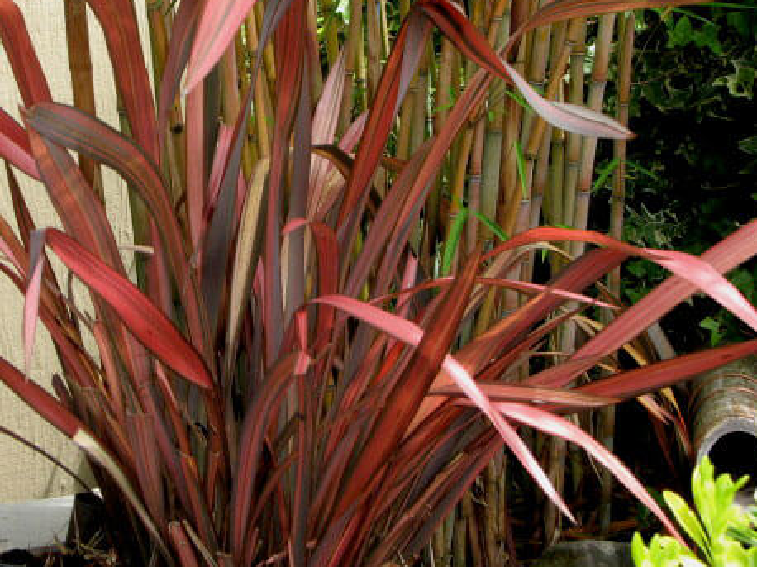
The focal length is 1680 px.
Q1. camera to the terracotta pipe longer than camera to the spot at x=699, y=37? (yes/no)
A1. No

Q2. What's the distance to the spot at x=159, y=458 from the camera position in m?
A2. 1.81 meters

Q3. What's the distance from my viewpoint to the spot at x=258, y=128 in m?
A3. 2.07 meters

